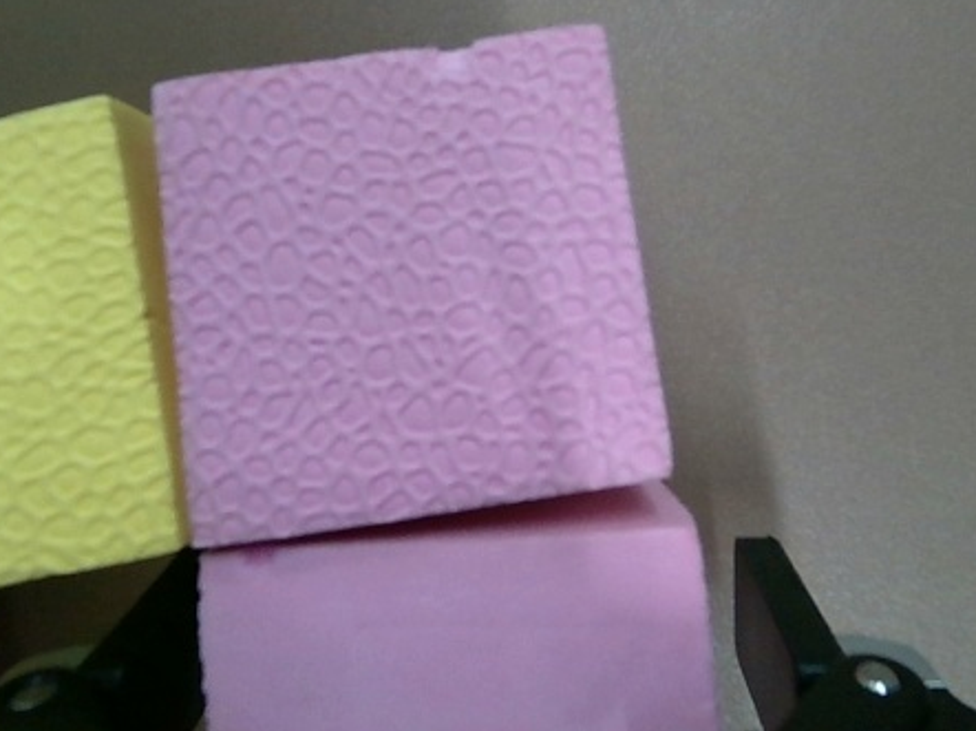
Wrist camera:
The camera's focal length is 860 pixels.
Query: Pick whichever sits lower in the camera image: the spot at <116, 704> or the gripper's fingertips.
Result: The spot at <116, 704>.
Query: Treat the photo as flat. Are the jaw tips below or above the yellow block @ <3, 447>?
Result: Below.
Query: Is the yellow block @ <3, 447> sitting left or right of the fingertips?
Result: Left.
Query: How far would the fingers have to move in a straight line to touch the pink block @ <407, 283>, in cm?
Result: About 7.8 cm.
